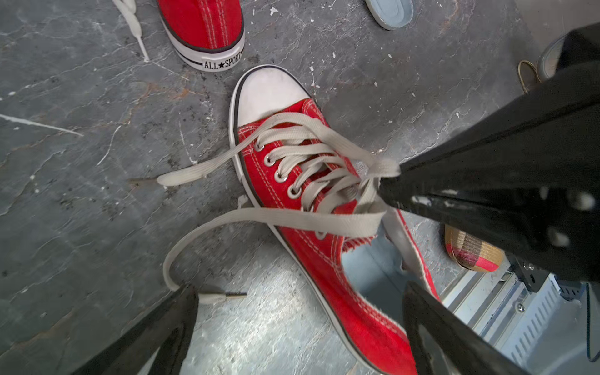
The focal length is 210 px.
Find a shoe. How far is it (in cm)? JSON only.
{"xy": [203, 25], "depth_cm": 15.5}
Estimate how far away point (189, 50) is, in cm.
17.2
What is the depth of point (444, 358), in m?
0.069
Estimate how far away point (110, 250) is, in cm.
15.2
